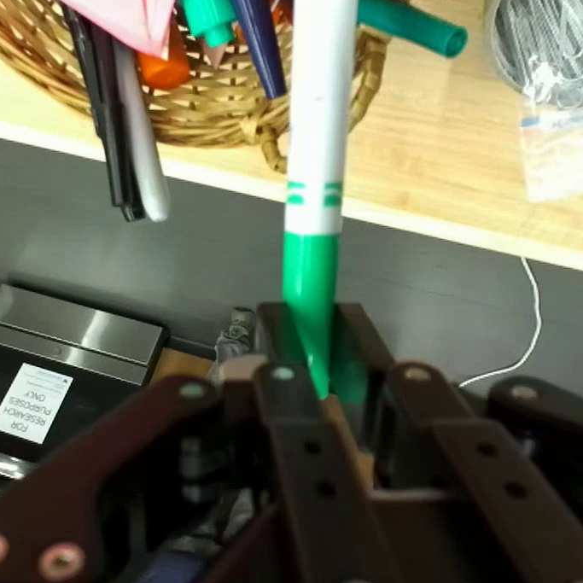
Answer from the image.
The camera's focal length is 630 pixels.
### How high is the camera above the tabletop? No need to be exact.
30cm

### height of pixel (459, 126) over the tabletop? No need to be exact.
0cm

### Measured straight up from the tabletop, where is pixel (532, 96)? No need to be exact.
6cm

